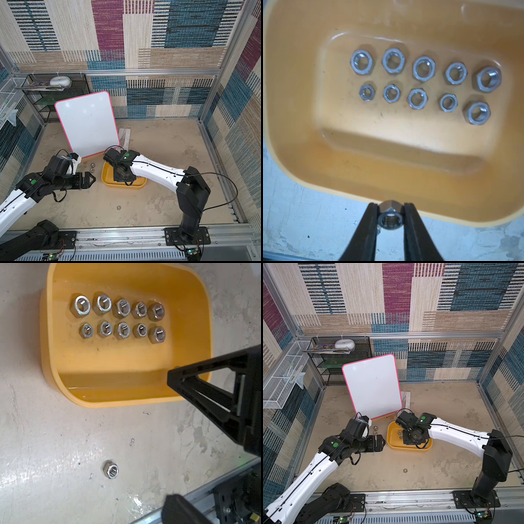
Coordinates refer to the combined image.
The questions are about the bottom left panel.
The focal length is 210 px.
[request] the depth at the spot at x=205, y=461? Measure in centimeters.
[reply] Measured from the camera, the spot at x=205, y=461 is 44.8cm away.
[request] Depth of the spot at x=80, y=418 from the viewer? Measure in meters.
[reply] The spot at x=80, y=418 lies at roughly 0.281m from the camera.
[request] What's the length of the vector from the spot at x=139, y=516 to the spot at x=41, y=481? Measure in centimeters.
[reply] Straight-line distance, the spot at x=139, y=516 to the spot at x=41, y=481: 16.8cm.
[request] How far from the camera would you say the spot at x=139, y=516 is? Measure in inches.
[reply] The depth of the spot at x=139, y=516 is 13.7in.
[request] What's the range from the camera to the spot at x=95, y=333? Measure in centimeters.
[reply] The depth of the spot at x=95, y=333 is 29.5cm.
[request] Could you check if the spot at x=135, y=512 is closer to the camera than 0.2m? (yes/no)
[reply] No.
